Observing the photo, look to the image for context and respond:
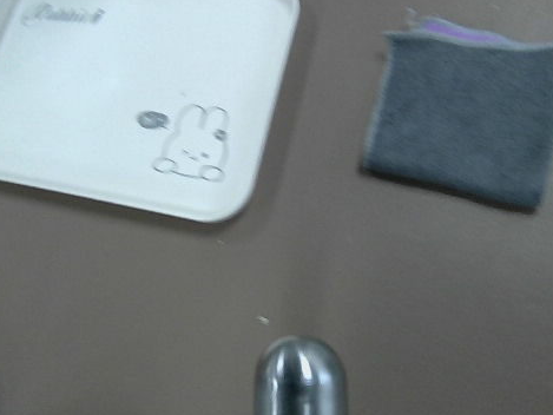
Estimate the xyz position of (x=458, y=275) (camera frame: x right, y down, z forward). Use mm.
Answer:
(117, 44, 359)

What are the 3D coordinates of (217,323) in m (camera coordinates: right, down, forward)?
(-0.041, 0.081, 0.381)

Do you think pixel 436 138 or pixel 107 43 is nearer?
pixel 436 138

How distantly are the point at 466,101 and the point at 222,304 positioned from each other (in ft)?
0.728

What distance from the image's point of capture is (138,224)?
0.419 metres

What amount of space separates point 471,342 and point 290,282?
0.120 meters

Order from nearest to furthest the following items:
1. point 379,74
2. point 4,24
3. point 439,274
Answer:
point 439,274 < point 379,74 < point 4,24

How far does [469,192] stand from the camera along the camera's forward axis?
370 millimetres

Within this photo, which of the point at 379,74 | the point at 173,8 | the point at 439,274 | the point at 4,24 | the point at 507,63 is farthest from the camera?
the point at 4,24

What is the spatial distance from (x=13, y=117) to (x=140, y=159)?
138 millimetres

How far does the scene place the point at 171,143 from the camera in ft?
1.417

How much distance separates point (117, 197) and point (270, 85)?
15.0cm

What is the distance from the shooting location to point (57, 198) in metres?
0.441

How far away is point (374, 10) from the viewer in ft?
1.427

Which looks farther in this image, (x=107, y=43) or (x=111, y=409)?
(x=107, y=43)

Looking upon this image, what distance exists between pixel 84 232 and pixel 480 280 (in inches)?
11.52

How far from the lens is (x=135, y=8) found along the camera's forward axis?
483 millimetres

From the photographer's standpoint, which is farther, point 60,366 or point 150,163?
point 150,163

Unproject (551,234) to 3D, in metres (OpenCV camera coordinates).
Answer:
(0.174, 0.017, 0.355)

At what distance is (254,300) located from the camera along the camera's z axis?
0.381 m

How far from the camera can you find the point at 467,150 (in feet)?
1.230

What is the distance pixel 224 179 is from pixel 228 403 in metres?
0.159

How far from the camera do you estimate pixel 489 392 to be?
0.335 m
